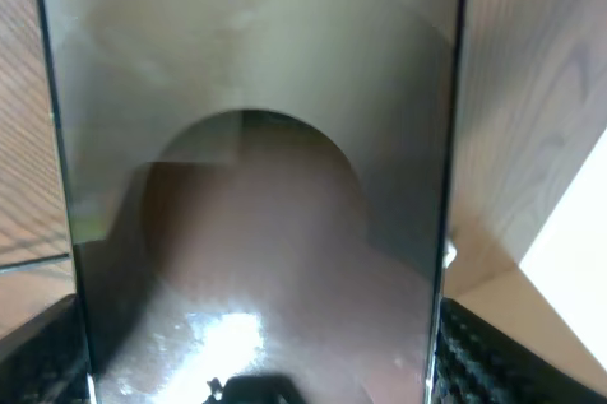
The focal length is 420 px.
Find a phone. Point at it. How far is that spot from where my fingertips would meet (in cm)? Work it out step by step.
Where the fingertips would meet: pixel (267, 321), depth ≈ 9.5 cm
Phone: pixel (253, 65), depth ≈ 7.2 cm
Ahead = object depth - fingertip depth = 7.2 - 9.5 = -2.3 cm
Right of the fingertips ≈ -0.2 cm
Down from the fingertips ≈ -5.3 cm
Total distance = sqrt(ahead^2 + right^2 + down^2) = sqrt((-2.3)^2 + (-0.2)^2 + (-5.3)^2) = 5.8 cm
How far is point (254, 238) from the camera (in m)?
0.084
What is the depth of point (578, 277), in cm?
70.0
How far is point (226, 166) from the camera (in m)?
0.079
